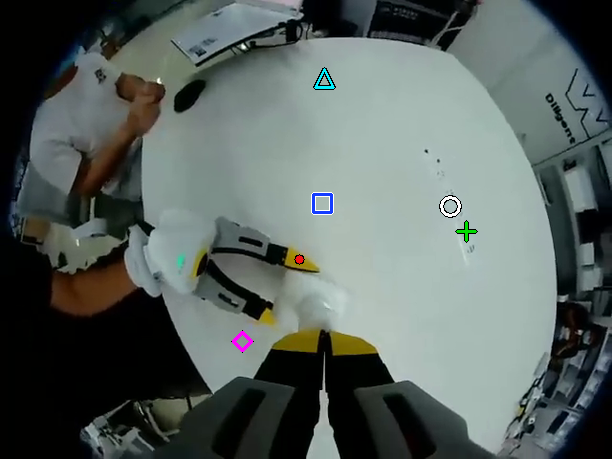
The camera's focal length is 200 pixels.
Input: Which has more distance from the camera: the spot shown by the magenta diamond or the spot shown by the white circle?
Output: the spot shown by the white circle
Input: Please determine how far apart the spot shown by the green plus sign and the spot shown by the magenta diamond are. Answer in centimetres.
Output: approx. 47.7 cm
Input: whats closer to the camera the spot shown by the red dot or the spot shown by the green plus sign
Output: the spot shown by the red dot
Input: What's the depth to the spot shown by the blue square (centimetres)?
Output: approx. 32.2 cm
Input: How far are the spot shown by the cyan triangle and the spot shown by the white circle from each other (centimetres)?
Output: approx. 39.4 cm
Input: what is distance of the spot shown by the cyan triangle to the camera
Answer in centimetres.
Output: approx. 36.0 cm
